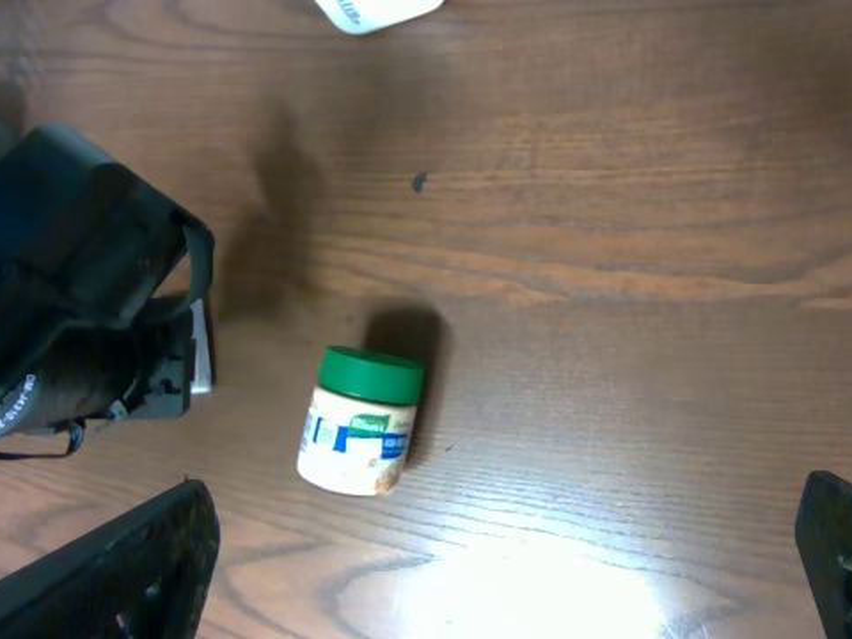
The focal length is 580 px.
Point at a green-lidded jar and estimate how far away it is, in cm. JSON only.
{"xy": [370, 382], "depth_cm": 35.0}
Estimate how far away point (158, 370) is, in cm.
33.1
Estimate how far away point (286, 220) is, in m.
0.447
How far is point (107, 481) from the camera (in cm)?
47.8
